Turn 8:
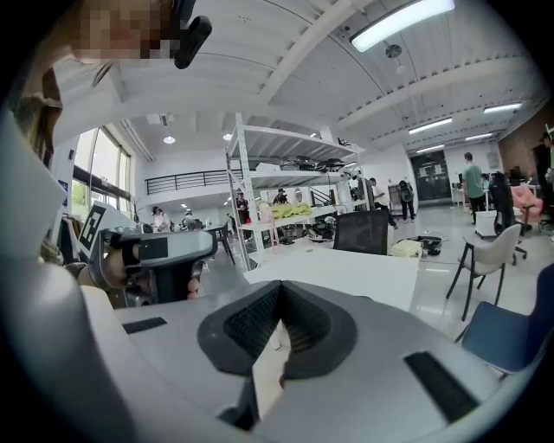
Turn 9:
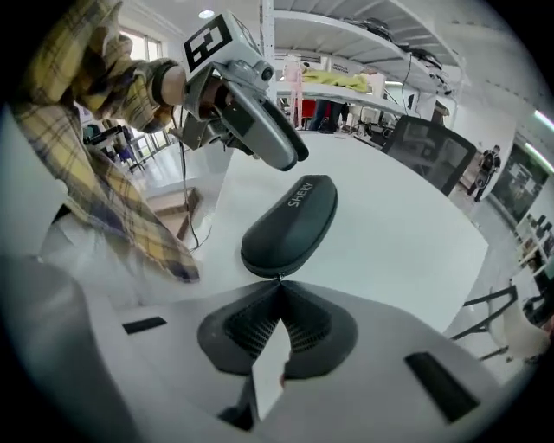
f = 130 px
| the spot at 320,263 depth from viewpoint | 0.16 m |
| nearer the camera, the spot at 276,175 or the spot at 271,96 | The spot at 276,175 |
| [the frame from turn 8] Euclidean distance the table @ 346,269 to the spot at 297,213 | 0.72 m |
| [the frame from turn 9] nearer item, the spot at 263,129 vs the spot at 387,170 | The spot at 263,129 |
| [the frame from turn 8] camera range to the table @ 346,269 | 0.61 m |
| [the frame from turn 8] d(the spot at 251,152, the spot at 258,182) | 0.47 m |
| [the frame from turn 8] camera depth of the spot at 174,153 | 5.19 m |
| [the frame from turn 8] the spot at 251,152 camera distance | 1.45 m |
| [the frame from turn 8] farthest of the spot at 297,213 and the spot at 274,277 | The spot at 297,213 |
